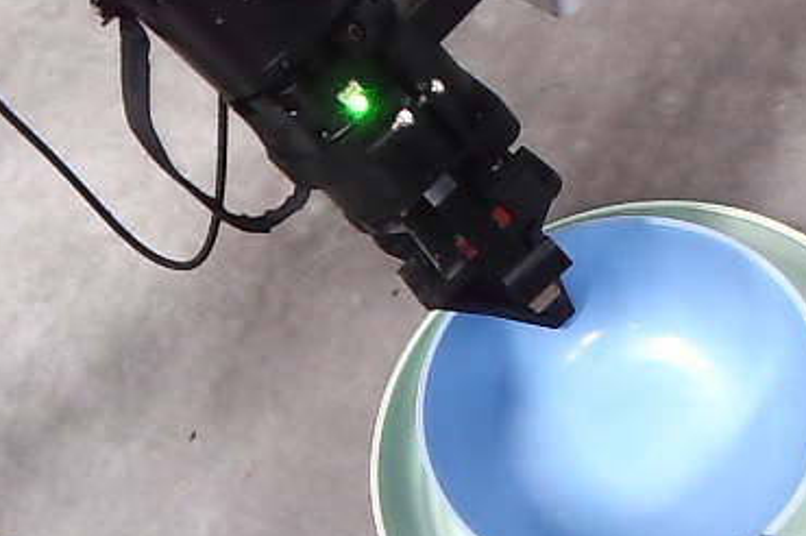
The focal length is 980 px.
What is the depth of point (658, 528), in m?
0.344
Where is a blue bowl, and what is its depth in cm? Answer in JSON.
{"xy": [615, 447], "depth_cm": 37.1}
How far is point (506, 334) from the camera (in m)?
0.386
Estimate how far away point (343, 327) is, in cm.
46.4
